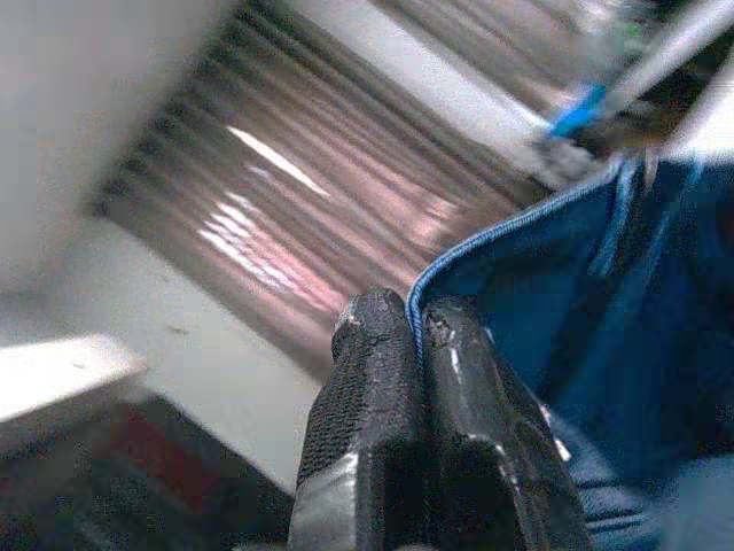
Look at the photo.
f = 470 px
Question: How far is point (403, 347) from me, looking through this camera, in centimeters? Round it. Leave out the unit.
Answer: 7

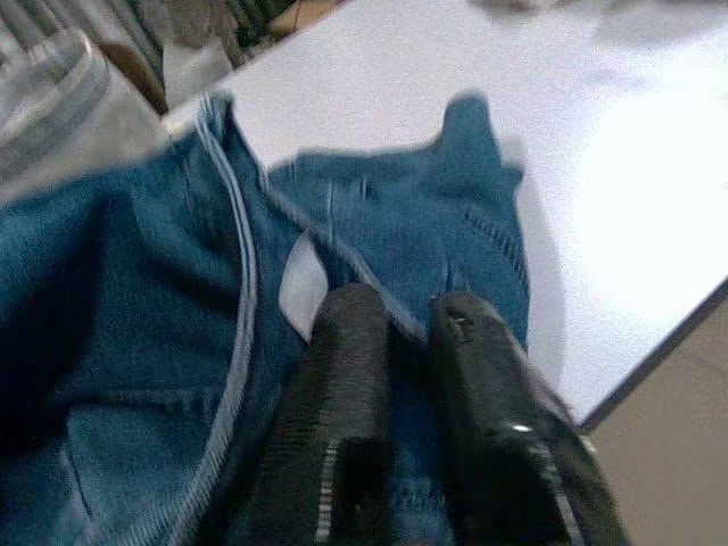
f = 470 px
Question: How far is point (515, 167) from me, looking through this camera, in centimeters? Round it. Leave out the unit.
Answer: 29

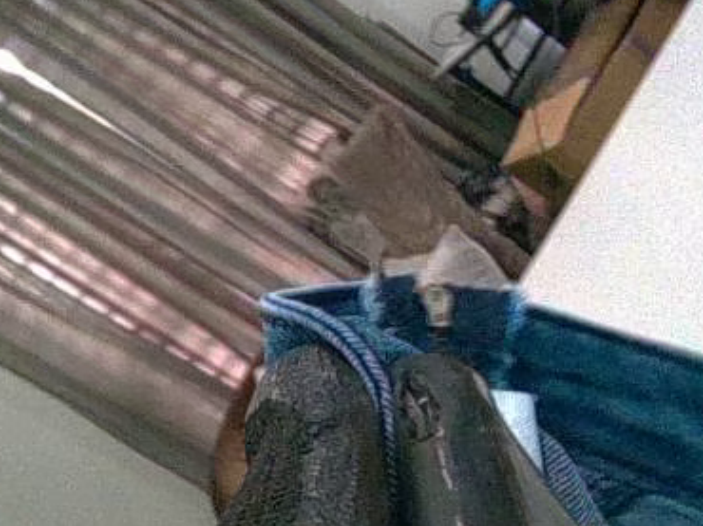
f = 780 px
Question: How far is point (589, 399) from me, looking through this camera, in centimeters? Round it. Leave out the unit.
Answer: 13

